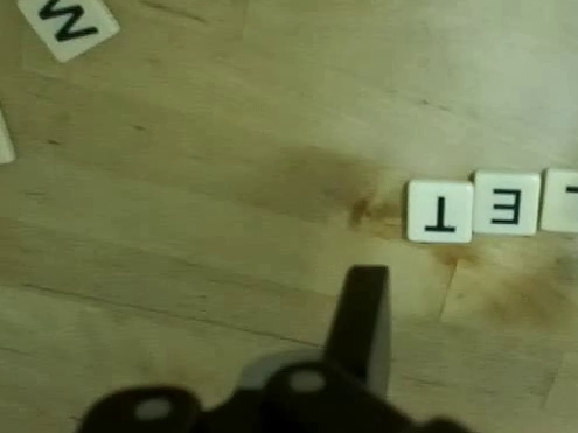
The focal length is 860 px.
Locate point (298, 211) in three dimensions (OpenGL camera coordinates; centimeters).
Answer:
(0.3, 0.1, -25.6)

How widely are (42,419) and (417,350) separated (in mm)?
127

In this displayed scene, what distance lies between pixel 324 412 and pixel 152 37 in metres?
0.155

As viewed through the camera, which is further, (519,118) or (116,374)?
(116,374)

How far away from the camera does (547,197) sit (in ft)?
0.776

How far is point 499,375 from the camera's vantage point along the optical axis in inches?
10.60

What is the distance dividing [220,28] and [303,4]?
0.023 meters

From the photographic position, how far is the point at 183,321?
27.9 cm

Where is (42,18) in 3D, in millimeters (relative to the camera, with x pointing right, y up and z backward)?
(-62, 52, -238)

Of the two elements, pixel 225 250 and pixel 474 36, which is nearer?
pixel 474 36

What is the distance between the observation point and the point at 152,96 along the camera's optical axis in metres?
0.247

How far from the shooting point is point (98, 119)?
253 mm

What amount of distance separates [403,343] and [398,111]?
7.7 centimetres

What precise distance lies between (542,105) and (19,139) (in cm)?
14.7

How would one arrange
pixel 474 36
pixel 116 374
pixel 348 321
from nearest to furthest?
pixel 348 321
pixel 474 36
pixel 116 374

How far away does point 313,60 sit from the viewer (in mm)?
235

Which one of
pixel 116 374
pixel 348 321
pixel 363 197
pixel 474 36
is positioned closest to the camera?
pixel 348 321

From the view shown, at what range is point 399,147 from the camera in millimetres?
241

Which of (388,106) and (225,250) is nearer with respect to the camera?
(388,106)

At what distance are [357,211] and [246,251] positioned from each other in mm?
36

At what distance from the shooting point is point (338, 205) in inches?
9.94

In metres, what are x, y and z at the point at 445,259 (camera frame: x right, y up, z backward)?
(0.047, -0.013, -0.254)

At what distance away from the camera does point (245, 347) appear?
0.917ft
